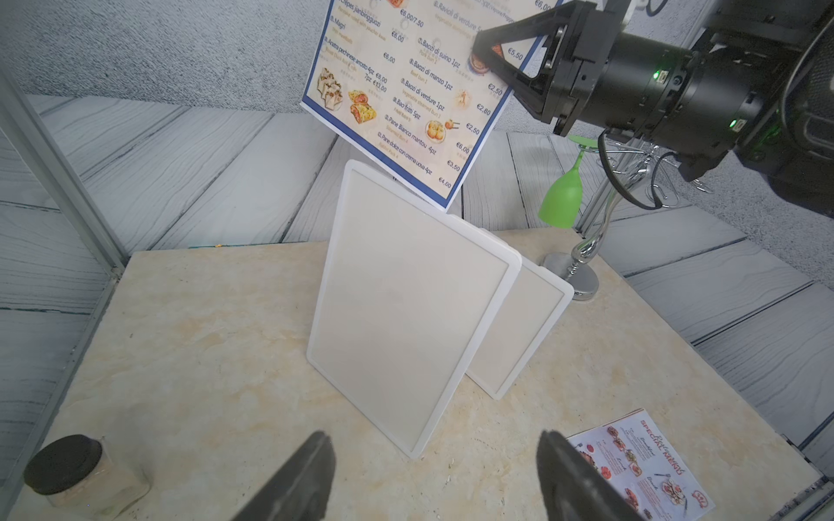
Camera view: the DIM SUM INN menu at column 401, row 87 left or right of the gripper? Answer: Left.
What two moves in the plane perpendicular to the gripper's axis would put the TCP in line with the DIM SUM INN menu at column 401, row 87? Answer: Left by 24 mm / up by 112 mm.
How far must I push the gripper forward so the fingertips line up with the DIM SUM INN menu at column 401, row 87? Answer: 248 mm.
